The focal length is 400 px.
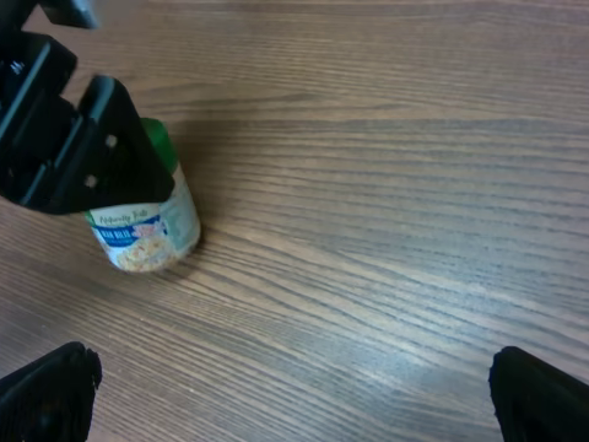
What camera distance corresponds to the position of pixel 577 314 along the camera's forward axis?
0.219 m

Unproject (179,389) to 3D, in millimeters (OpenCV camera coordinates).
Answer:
(-77, 114, 269)

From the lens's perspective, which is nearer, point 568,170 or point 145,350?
point 568,170

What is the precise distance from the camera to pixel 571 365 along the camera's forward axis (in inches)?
8.34

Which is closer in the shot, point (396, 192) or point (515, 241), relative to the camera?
point (515, 241)

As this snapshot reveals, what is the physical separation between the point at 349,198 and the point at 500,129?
113 mm

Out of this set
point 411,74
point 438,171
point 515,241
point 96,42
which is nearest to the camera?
point 515,241

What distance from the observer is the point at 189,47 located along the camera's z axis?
381 millimetres

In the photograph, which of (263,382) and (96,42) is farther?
(96,42)

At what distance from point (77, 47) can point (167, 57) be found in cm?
12.3

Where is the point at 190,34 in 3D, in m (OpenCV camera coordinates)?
(-0.100, -0.180, 0.385)

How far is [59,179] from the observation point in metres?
0.175

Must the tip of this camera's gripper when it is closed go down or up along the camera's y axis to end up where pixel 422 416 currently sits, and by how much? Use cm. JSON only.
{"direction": "down", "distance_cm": 7.7}

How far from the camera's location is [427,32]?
0.311 meters

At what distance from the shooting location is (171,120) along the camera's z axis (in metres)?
0.355

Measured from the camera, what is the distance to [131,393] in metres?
0.278

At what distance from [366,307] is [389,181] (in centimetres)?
8.9

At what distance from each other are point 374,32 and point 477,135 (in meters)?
0.126

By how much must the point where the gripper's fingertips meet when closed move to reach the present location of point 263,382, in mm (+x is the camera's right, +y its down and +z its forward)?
(-22, 69, 161)

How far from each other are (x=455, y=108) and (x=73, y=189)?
247 mm

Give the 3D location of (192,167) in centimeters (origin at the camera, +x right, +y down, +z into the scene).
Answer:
(-8.4, -4.4, 33.0)

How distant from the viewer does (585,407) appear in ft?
0.214

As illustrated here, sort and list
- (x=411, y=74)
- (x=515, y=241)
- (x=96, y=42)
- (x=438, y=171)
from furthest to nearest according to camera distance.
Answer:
(x=96, y=42), (x=411, y=74), (x=438, y=171), (x=515, y=241)

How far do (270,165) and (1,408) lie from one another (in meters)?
0.256

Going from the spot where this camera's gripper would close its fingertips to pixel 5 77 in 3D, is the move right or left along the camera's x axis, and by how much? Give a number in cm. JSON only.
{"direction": "left", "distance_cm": 12.2}

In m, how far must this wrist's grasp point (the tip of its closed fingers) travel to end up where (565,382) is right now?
0.054

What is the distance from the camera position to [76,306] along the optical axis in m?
0.315
